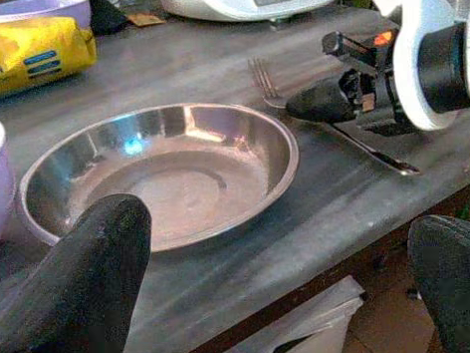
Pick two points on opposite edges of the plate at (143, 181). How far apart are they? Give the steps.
Physical span ≈ 15.1 cm
Endpoints: (21, 209), (297, 148)
Span in pixels = √((297 − 21)² + (209 − 148)²) = 283 px
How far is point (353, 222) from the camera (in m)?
0.22
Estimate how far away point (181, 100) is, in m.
0.37
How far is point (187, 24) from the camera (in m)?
0.62
